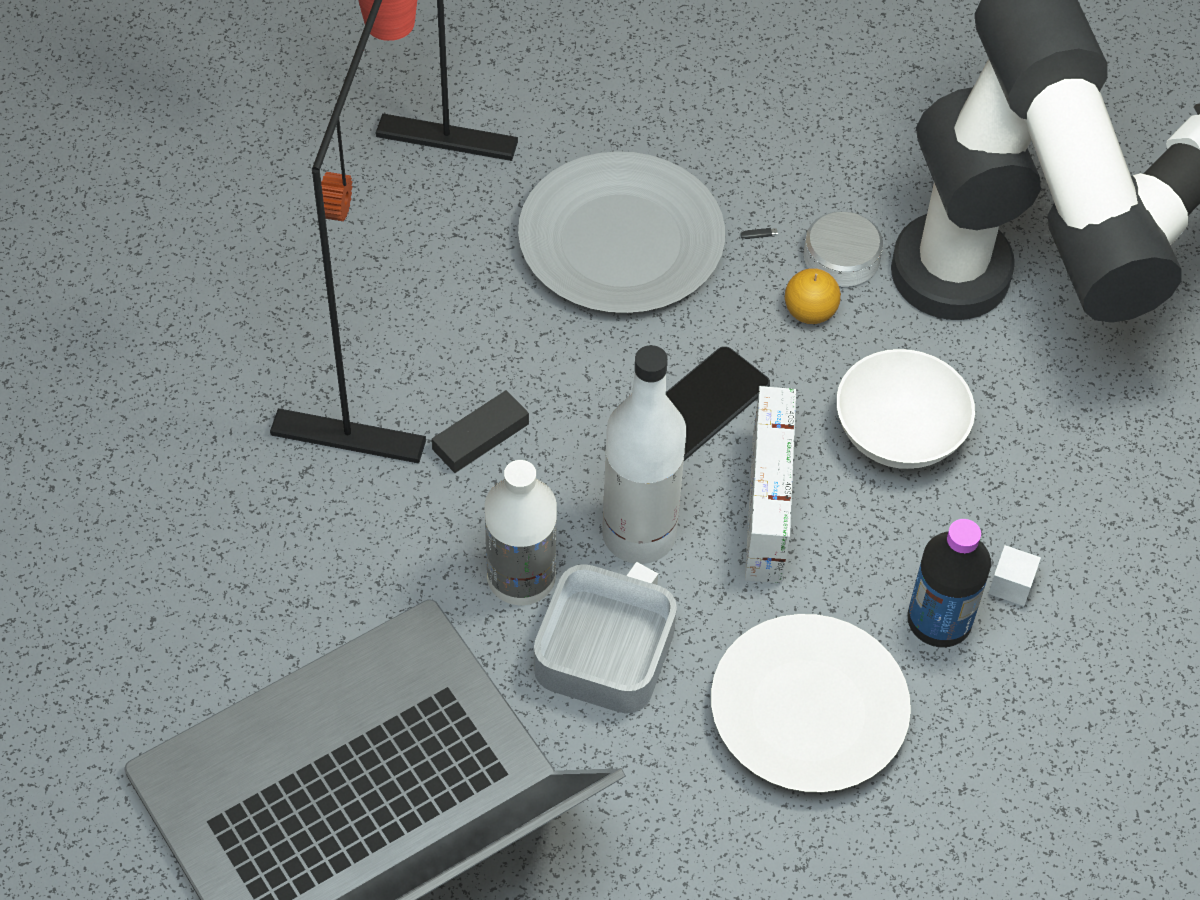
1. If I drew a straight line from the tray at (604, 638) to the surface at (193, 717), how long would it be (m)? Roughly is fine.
0.4 m
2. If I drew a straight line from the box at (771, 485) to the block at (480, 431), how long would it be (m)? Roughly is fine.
0.3 m
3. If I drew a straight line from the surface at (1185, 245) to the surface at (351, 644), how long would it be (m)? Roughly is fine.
1.0 m
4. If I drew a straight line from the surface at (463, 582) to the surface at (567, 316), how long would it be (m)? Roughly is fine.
0.4 m
